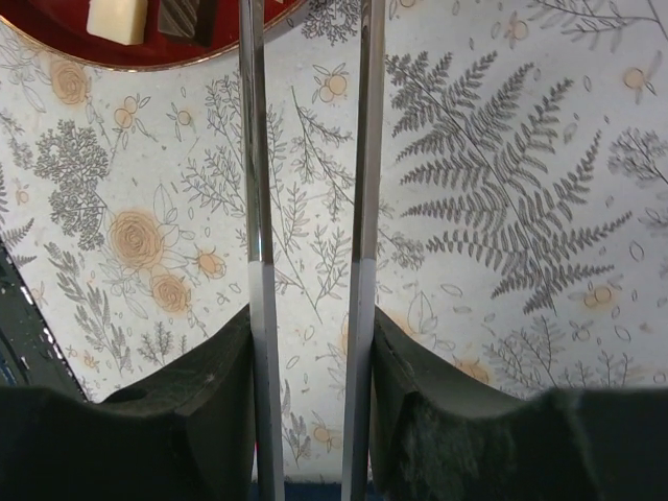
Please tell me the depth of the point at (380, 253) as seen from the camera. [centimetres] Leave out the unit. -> 26.0
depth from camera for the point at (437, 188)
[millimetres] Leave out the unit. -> 243
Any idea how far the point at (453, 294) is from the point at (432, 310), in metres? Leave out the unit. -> 0.015
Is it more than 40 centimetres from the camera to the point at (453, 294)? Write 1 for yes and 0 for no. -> 0
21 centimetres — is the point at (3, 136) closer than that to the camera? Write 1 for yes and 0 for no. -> 0
